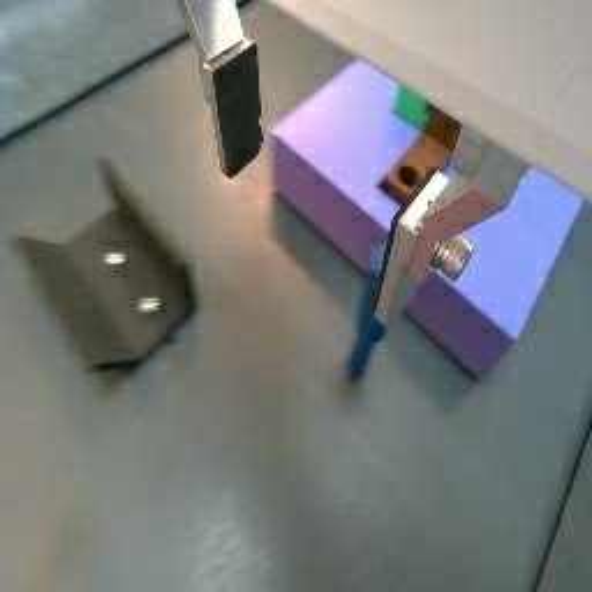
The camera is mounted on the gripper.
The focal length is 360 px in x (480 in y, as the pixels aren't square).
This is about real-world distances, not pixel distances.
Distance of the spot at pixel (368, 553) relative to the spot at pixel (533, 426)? Around 14.9 cm.
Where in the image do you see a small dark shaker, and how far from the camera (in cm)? No small dark shaker in this image.
